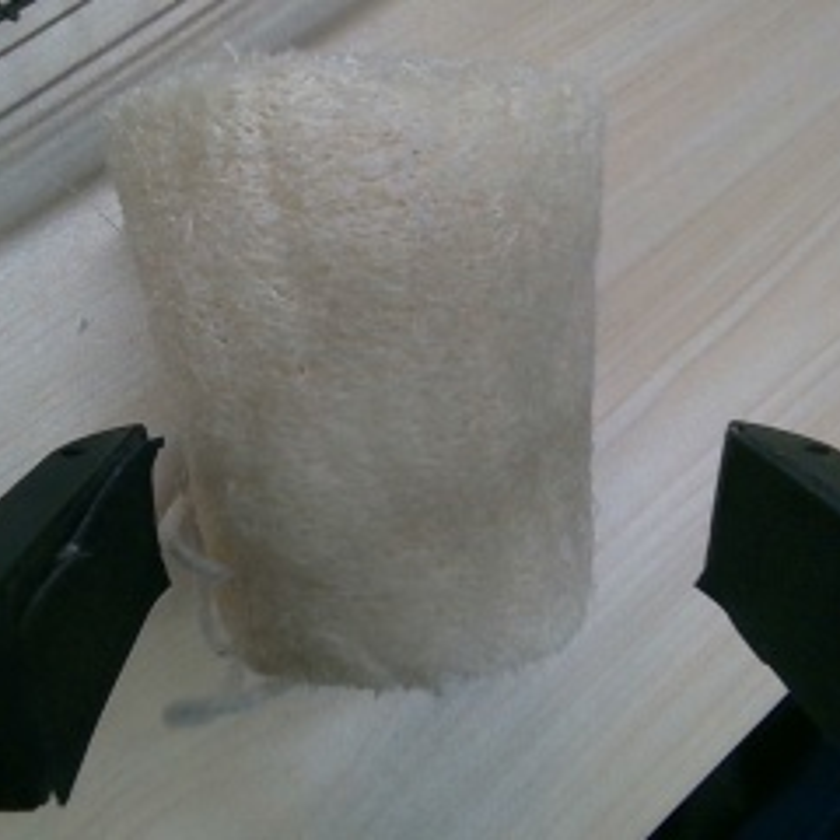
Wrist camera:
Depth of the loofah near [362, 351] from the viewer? approx. 3.2 inches
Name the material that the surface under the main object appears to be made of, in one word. Wood
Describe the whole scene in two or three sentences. A beige, fibrous loofah with a pale cord loop lies on a light wood-grain surface. Dark gripper fingers come in from the left and right edges of the view. A pale, ridged strip crosses the top left corner.
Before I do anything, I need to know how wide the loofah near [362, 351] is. approx. 2.1 inches
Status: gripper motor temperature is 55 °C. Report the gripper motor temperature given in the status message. 55 °C
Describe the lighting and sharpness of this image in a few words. Dim lighting, slightly soft focus
